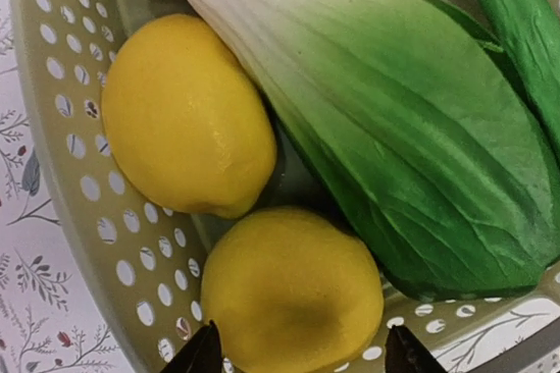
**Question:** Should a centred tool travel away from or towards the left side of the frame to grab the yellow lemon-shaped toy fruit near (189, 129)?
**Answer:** Towards.

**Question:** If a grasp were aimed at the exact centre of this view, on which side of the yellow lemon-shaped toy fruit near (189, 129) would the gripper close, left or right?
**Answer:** Right.

